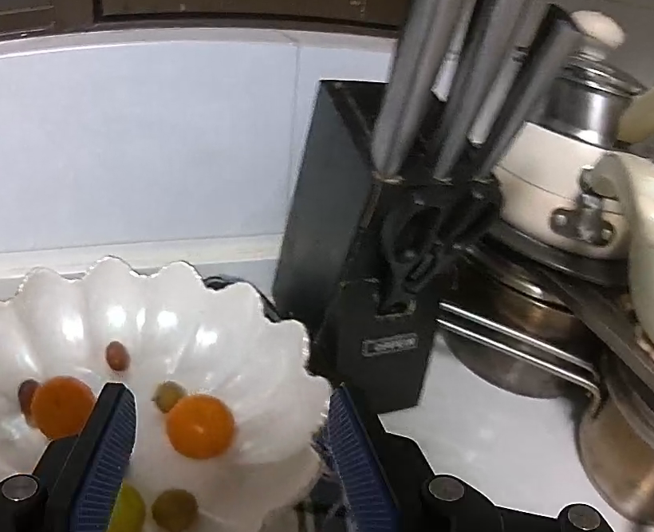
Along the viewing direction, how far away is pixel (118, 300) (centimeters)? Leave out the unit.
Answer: 37.8
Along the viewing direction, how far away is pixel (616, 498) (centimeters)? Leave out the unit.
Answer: 30.3
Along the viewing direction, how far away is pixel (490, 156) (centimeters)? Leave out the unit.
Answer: 26.2
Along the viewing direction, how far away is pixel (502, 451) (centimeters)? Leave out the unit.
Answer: 35.4
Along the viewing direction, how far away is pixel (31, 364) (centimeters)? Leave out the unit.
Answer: 33.1
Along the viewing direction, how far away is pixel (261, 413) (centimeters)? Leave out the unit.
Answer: 32.3
